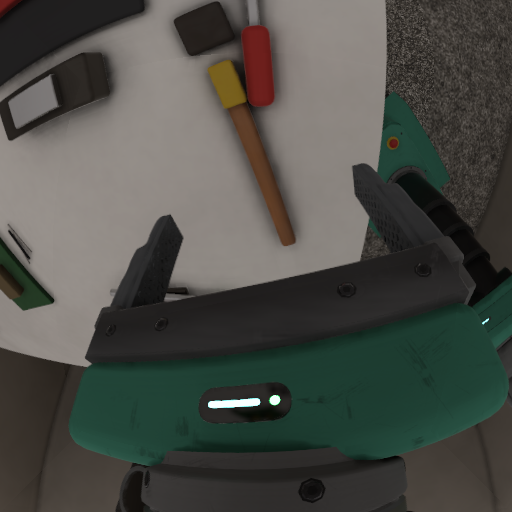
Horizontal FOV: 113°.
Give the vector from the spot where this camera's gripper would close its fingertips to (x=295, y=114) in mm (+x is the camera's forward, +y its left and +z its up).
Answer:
(112, -42, 129)

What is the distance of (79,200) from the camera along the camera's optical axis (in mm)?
322

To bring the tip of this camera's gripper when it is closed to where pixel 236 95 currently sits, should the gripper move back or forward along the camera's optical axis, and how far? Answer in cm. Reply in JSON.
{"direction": "forward", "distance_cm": 7.9}

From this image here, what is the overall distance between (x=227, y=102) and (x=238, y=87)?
0.065ft

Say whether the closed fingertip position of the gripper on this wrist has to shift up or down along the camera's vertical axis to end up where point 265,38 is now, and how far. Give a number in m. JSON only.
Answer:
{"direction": "up", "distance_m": 0.175}

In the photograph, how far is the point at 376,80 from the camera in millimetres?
227

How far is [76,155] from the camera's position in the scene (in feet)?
0.904

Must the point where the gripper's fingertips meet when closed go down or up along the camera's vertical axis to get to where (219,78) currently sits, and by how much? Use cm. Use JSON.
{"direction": "up", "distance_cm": 14.6}

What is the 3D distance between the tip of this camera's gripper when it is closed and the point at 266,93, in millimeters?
149

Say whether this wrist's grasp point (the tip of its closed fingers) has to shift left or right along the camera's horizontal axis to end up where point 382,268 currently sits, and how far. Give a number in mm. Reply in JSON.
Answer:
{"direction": "right", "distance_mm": 29}

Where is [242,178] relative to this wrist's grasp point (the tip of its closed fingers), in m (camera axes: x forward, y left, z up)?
(0.166, 0.020, 0.066)

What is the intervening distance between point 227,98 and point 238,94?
0.47 inches

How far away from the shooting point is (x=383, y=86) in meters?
0.231

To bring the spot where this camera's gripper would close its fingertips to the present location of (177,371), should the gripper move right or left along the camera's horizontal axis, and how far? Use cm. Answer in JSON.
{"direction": "left", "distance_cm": 2.2}

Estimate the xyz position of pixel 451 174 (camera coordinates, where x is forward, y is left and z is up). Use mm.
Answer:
(1033, -1018, 424)

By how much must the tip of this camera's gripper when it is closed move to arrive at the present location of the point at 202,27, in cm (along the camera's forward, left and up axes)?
(3.4, 5.7, 19.6)

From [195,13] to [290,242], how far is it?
31.1cm

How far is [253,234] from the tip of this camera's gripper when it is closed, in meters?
0.224

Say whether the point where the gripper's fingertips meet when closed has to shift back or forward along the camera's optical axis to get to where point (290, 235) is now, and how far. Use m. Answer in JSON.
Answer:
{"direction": "forward", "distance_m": 0.203}

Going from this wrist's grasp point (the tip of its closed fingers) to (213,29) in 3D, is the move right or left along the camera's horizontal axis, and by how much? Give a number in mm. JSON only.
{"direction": "left", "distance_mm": 45}
